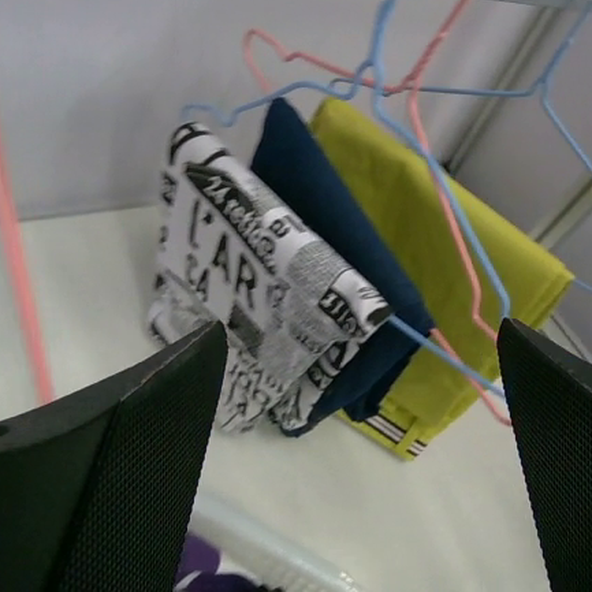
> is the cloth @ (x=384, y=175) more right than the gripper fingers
yes
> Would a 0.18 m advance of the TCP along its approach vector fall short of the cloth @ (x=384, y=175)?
yes
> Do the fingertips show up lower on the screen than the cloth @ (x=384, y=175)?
yes
